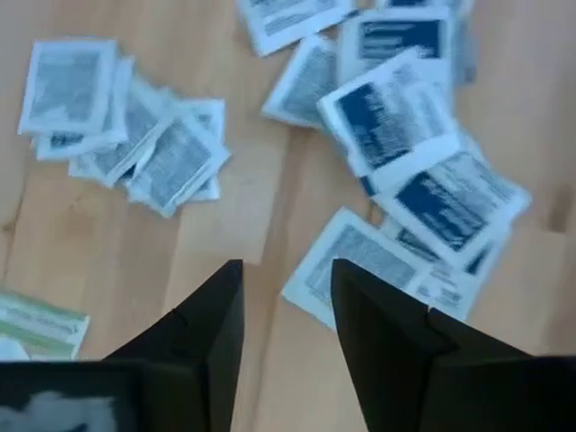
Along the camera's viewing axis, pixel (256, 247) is 190 mm out.
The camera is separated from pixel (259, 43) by 190 mm.
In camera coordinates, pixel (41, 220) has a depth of 196 mm.
